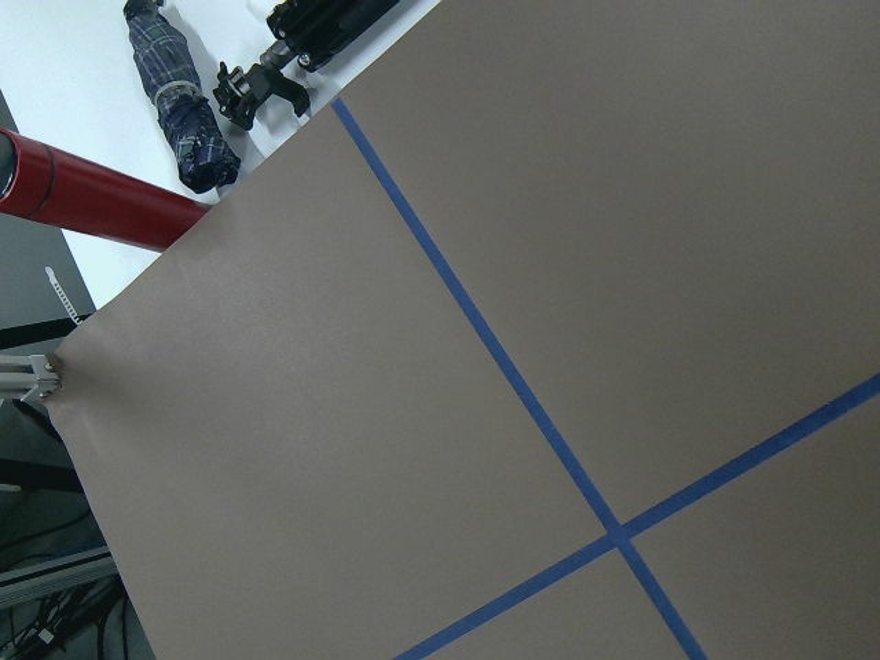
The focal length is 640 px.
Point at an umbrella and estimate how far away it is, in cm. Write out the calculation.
Position in the image: (209, 164)
Edges: (152, 104), (200, 82)
Size in pixels = √((200 - 152)² + (104 - 82)²) = 53 px
Actual size ≈ 5.5 cm
Depth = focal length × actual size / size in pixels = 640 × 5.5 / 53 = 66.4 cm
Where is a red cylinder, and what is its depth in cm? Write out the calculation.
Position in the image: (57, 189)
Edges: (80, 232), (104, 168)
Size in pixels = √((104 - 80)² + (232 - 168)²) = 68 px
Actual size ≈ 5.9 cm
Depth = focal length × actual size / size in pixels = 640 × 5.9 / 68 = 55.5 cm
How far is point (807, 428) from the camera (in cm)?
39.0
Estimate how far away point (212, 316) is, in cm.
56.3
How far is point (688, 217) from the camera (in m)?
0.425
